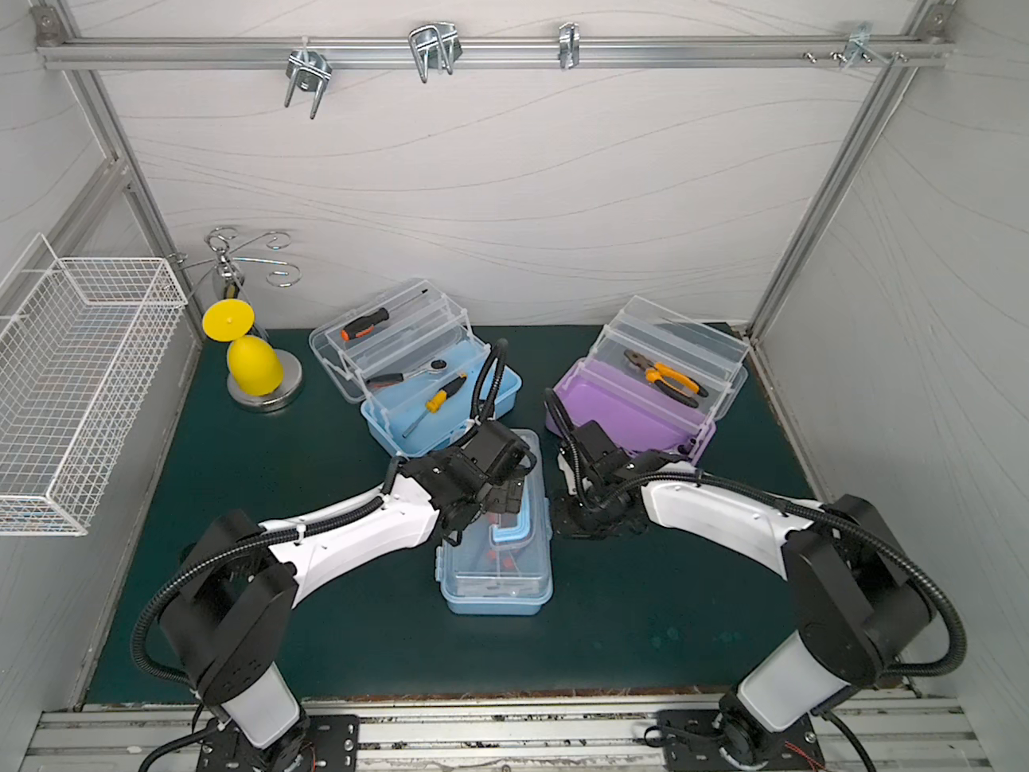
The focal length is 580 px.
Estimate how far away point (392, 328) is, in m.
1.047
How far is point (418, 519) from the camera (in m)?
0.584
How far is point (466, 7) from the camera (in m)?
0.792
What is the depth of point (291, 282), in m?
0.916
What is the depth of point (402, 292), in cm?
109.5
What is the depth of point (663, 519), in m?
0.635
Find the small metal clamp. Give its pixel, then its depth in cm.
(569, 52), 79.8 cm
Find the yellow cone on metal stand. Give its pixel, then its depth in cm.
(261, 376), 97.1 cm
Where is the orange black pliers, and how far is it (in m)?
(673, 383), 1.066 m
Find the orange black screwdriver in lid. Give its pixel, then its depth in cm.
(362, 327), 103.0 cm
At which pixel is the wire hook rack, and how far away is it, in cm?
(224, 263), 91.7 cm
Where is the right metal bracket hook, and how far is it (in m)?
(860, 44), 0.785 m
